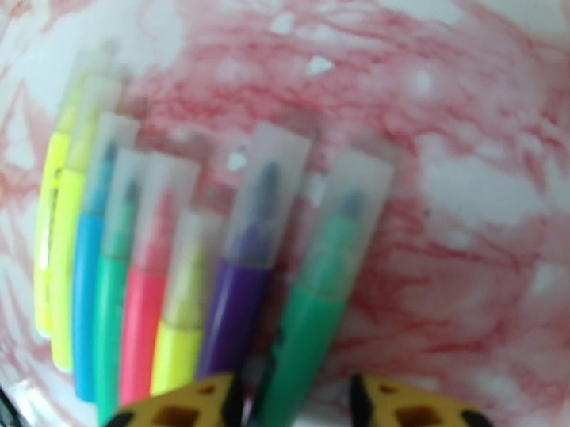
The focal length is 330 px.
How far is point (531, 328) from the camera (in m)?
0.08
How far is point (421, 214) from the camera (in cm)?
8.4
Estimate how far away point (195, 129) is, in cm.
9.8
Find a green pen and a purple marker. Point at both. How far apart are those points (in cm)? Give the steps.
Green pen: at (357, 186), depth ≈ 8.4 cm
Purple marker: at (278, 153), depth ≈ 8.9 cm
Gap in the image plane ≈ 2.3 cm
Depth gap = 8.9 - 8.4 = 0.5 cm
Total distance = √(gap in the image plane² + depth gap²) = √(2.3² + 0.5²) = 2.4 cm
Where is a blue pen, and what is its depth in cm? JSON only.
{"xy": [117, 131], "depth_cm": 10.1}
